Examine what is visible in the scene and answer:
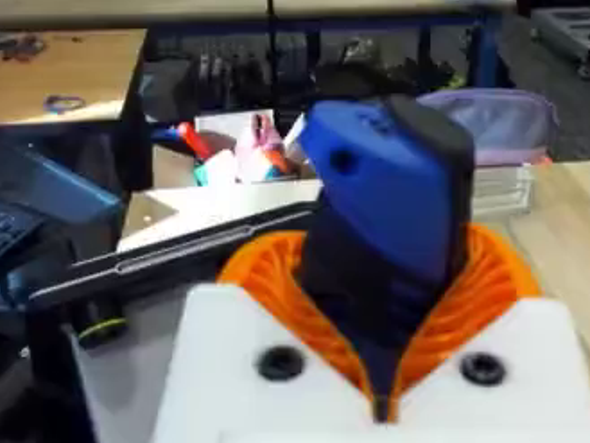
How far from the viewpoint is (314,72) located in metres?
2.986

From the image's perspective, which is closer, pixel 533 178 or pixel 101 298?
pixel 101 298

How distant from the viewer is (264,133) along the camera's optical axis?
3.640 ft

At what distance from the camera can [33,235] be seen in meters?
0.802

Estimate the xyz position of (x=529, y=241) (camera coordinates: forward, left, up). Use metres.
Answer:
(0.803, -0.296, -0.025)

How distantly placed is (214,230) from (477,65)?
2.230m

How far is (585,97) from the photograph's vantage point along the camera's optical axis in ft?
11.028

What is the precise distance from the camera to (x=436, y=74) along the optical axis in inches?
116.06

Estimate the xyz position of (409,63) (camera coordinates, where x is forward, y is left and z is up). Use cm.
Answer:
(311.0, -55.7, 76.7)

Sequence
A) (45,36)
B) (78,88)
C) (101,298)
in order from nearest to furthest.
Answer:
1. (101,298)
2. (78,88)
3. (45,36)

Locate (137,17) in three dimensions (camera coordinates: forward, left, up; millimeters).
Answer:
(2119, 497, 652)

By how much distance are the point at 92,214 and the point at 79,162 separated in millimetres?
814

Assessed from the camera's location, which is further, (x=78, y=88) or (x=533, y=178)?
(x=78, y=88)

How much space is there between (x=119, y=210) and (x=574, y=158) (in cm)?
245.6

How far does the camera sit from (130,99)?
5.203 ft

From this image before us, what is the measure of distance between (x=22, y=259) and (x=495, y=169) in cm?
60.2

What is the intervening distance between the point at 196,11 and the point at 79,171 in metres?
0.805

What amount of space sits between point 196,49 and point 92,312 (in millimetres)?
3162

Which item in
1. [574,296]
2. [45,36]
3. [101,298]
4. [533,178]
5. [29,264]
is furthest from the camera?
[45,36]

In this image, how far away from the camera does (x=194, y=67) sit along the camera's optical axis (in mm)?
2971

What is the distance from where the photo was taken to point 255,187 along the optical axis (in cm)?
94.6

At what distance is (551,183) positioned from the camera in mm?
919

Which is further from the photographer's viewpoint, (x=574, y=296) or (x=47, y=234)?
(x=47, y=234)
